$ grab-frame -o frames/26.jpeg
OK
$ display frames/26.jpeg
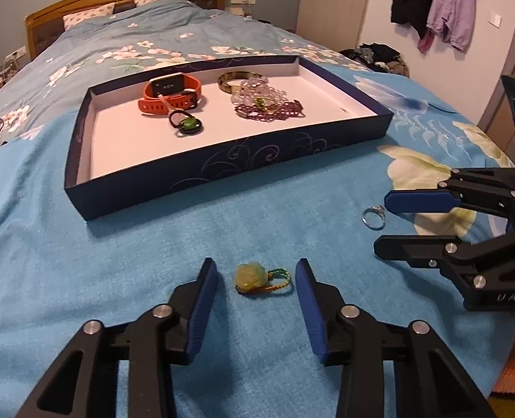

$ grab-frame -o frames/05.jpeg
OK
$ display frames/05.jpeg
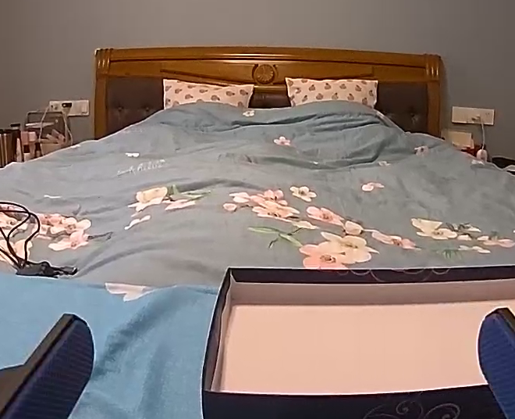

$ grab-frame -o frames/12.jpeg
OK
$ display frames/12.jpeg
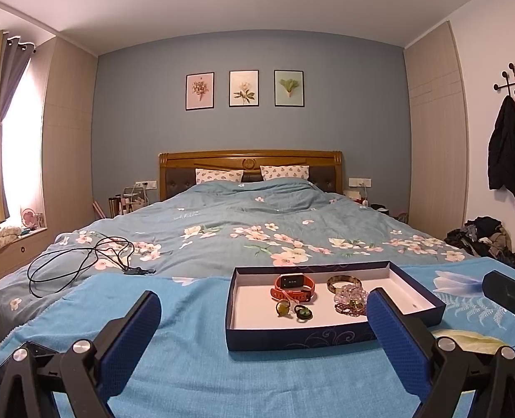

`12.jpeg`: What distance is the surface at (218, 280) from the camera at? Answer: Approx. 450 mm
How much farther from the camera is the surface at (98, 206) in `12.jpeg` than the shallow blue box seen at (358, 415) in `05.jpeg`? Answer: 2312 mm
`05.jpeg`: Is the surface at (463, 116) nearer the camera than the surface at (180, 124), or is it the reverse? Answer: The surface at (180, 124)
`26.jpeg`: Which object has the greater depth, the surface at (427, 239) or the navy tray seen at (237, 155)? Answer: The navy tray seen at (237, 155)
